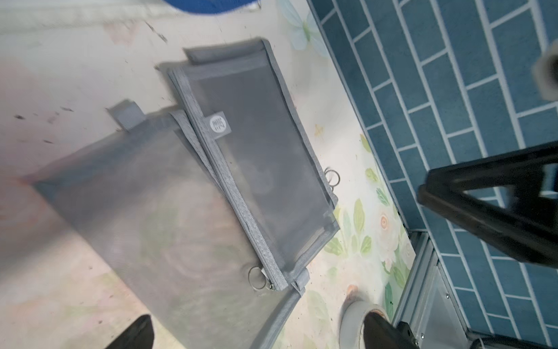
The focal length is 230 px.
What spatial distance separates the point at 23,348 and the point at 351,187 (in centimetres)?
38.8

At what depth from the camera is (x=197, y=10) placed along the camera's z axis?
0.168 meters

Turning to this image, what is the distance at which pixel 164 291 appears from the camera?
17.2cm

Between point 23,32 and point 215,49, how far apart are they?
14.9cm

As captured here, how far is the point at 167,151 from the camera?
0.634ft

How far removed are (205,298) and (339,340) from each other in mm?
205

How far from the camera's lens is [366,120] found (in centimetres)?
52.0

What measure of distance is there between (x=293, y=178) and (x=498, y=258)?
49.2cm

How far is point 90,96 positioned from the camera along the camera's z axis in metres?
0.165

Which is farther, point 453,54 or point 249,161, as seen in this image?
point 453,54

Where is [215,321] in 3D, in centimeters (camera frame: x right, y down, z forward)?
(-5.8, 12.4, 19.4)

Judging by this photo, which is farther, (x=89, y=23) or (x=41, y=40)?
(x=89, y=23)

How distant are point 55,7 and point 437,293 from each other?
2.367 feet

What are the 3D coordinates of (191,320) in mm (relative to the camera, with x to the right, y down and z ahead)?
(-75, 116, 181)

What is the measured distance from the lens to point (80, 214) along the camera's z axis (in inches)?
5.80

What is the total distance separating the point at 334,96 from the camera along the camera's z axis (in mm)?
402

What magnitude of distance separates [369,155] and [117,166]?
1.339 ft

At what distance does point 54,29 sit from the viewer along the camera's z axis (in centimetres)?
15.8

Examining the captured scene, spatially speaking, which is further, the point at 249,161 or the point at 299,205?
the point at 299,205

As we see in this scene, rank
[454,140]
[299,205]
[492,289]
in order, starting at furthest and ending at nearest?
[492,289], [454,140], [299,205]

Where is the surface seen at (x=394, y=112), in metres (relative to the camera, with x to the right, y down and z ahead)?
(0.226, -0.114, 0.483)

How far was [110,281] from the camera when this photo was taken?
0.496 feet

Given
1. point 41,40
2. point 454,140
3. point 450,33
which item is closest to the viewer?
point 41,40
